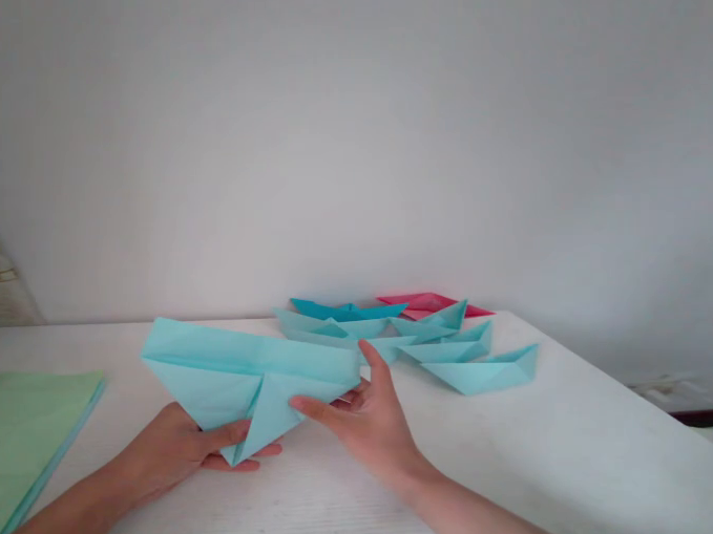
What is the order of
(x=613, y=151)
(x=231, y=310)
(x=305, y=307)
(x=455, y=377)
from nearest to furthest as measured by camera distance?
(x=455, y=377)
(x=305, y=307)
(x=231, y=310)
(x=613, y=151)

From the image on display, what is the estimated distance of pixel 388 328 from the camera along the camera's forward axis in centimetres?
51.3

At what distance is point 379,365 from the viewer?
0.313 meters

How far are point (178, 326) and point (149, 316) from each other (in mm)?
450

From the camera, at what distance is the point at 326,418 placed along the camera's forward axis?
259mm

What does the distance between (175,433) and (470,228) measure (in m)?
0.764

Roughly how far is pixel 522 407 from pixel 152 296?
0.647m

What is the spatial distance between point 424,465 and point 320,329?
0.254 m

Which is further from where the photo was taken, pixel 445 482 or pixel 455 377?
pixel 455 377

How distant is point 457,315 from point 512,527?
0.351 m

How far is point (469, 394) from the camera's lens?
41.6 cm

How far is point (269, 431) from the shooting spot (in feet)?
0.824

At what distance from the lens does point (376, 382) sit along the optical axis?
0.975 feet

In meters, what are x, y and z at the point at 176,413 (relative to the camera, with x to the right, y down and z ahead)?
(-0.149, 0.165, 0.232)

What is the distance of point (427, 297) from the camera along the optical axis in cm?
60.9

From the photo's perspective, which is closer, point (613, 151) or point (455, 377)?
point (455, 377)

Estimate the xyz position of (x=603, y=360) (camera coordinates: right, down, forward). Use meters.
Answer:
(0.688, 0.367, 1.085)

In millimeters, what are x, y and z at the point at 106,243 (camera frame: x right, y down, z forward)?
(-512, -69, 590)

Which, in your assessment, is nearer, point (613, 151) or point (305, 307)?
point (305, 307)

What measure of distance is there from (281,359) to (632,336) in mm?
1187

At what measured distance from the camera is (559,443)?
0.365 m

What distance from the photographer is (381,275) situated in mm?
721

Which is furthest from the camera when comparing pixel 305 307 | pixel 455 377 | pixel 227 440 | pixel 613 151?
pixel 613 151
